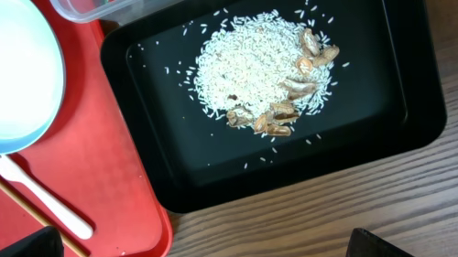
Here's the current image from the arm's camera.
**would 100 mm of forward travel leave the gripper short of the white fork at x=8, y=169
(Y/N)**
Y.

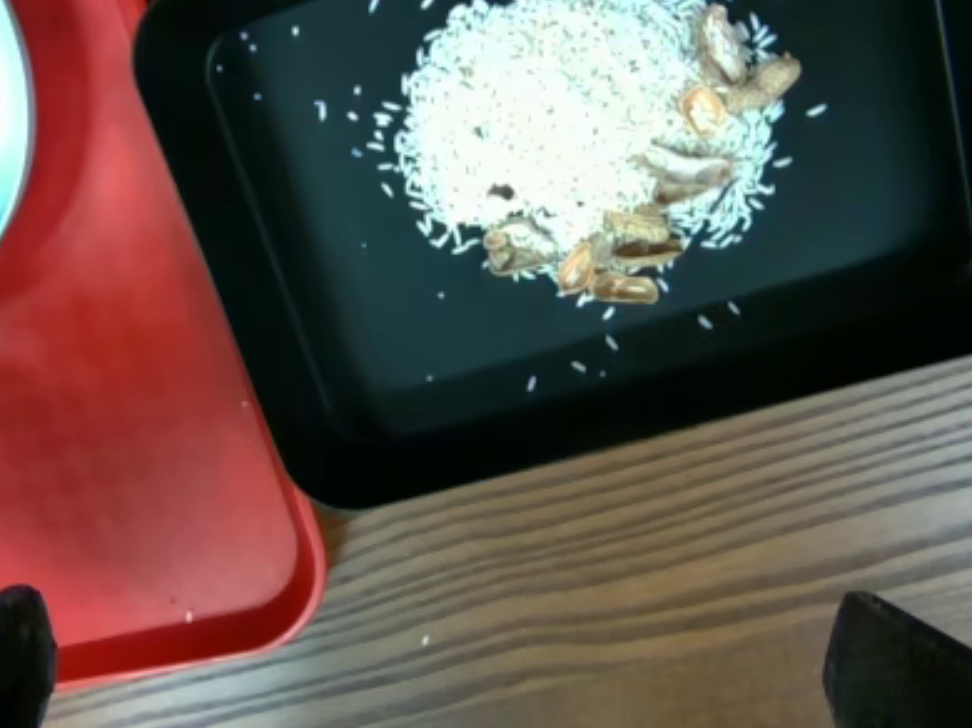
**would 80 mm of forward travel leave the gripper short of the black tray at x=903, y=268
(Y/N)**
Y.

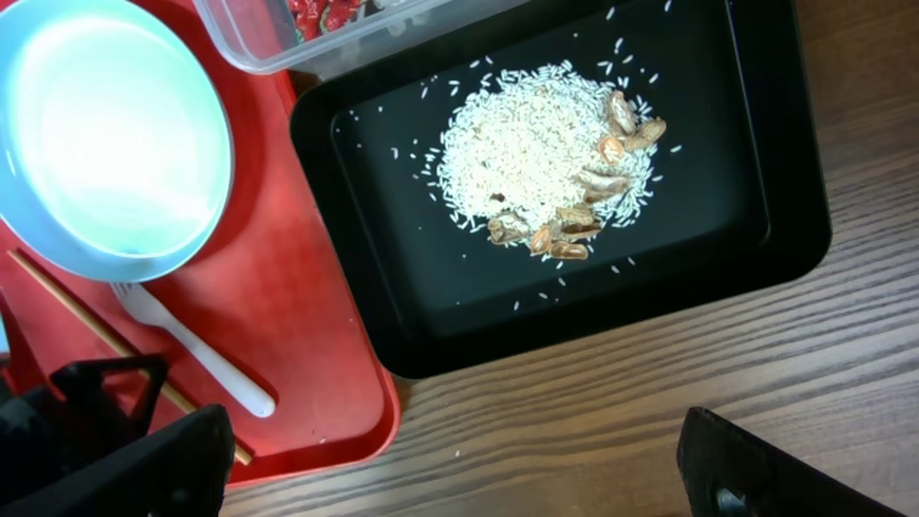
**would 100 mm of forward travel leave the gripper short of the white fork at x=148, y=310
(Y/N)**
Y.

